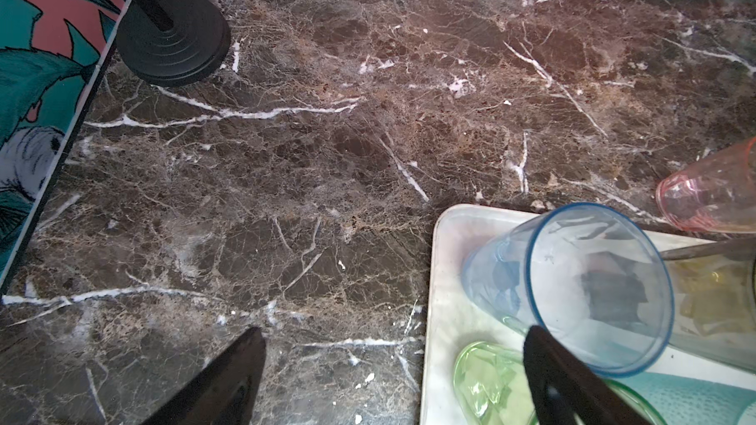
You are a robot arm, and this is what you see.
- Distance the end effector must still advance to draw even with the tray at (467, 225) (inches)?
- 7.1in in the pointing direction.
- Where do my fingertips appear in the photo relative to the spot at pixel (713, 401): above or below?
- In the photo, the fingertips are above the spot at pixel (713, 401).
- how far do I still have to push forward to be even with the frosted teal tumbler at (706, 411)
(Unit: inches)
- The frosted teal tumbler at (706, 411): 1.3in.
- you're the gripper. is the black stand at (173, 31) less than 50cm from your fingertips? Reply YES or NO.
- YES
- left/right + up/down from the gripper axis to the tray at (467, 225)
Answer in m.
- You'd move 0.078m right and 0.082m down.
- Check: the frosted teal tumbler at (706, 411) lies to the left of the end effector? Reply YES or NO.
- NO
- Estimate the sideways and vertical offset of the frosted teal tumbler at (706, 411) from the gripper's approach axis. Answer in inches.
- Move the gripper 7.7in right and 4.4in down.
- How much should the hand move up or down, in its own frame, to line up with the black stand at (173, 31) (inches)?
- Go 3.5in up.
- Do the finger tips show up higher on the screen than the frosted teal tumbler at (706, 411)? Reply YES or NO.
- YES.
